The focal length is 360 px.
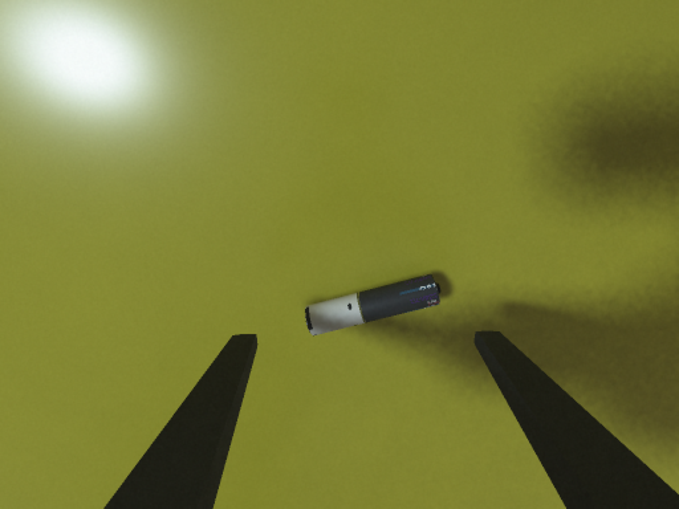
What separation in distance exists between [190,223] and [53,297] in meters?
0.06

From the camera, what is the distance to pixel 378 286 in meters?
0.12

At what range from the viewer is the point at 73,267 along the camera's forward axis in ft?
0.40

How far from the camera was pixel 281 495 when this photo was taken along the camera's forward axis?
0.542 ft

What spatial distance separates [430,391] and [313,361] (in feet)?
0.16

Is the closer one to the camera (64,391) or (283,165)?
(283,165)

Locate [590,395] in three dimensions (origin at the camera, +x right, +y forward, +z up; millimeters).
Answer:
(100, 141, -56)

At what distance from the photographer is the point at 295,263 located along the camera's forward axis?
120 millimetres

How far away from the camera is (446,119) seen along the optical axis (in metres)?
0.10

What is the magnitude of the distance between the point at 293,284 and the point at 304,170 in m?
0.04

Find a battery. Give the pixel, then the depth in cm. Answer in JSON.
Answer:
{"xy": [373, 305], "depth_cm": 11.5}

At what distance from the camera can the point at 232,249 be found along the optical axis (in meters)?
0.12

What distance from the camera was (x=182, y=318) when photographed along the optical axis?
5.06 inches

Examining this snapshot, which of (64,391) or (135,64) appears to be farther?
(64,391)

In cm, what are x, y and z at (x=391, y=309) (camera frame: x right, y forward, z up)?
(1.7, 11.4, -1.8)

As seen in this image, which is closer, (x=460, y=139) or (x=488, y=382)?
(x=460, y=139)

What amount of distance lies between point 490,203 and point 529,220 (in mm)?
15

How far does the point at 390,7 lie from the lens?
0.09 m
